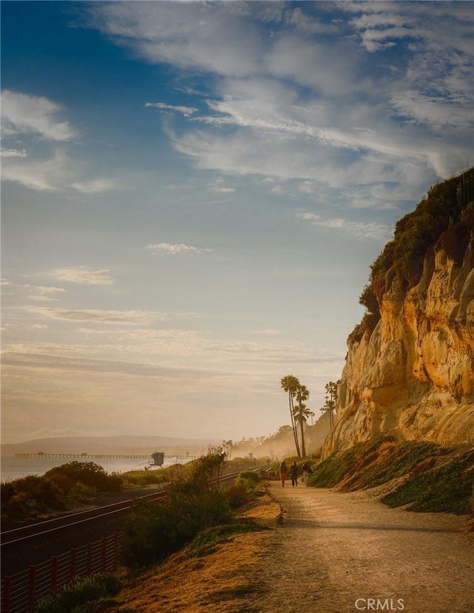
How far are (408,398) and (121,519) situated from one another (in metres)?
19.1

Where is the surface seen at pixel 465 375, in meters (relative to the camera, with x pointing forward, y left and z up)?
(27.39, -10.93, -3.29)

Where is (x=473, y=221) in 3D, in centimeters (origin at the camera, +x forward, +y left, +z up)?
(3041, -1256, 452)

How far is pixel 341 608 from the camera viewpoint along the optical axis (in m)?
9.02

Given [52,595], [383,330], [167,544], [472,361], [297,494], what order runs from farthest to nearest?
[383,330] > [297,494] > [472,361] > [167,544] > [52,595]

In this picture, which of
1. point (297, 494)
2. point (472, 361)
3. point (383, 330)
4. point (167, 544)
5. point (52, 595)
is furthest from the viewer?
point (383, 330)

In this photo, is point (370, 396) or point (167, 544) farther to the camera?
point (370, 396)

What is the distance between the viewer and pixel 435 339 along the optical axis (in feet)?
103

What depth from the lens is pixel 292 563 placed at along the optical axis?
12891mm

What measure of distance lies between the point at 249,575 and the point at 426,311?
80.2ft

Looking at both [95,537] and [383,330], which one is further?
[383,330]

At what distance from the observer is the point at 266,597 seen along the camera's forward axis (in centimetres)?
1019

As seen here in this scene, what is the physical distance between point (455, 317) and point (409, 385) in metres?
9.39

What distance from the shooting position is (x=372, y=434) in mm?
39094

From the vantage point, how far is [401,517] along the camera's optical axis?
20047 millimetres

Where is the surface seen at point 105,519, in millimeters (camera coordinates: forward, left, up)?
(33781, 7755, -12582)

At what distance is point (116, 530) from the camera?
2967cm

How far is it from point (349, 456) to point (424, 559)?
83.6 feet

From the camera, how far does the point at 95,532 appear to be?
2942 centimetres

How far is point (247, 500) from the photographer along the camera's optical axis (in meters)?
33.0

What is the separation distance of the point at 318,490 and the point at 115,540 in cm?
1631

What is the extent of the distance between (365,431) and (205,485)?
63.1 ft
